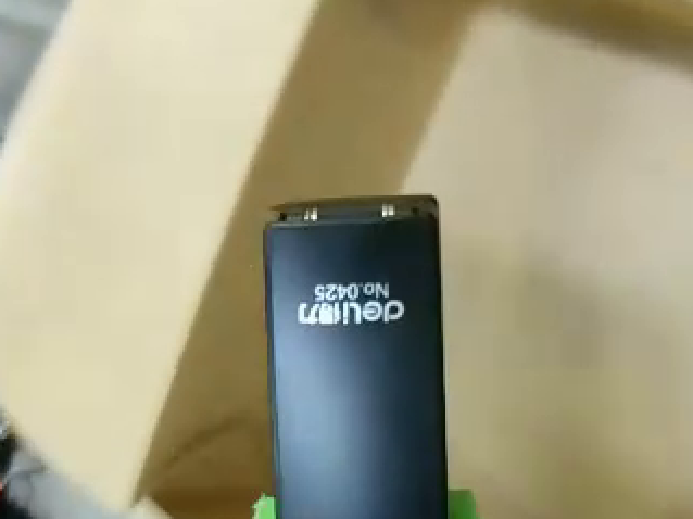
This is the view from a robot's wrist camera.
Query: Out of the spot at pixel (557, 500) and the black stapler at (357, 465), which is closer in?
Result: the black stapler at (357, 465)
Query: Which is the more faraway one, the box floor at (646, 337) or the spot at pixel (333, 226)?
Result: the box floor at (646, 337)
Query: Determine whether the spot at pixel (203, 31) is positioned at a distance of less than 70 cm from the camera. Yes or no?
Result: yes
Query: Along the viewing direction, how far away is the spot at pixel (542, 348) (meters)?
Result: 0.275 m
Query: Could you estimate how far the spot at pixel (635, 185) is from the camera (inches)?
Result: 10.3 in
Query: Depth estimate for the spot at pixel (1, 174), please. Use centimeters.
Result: 36.3 cm
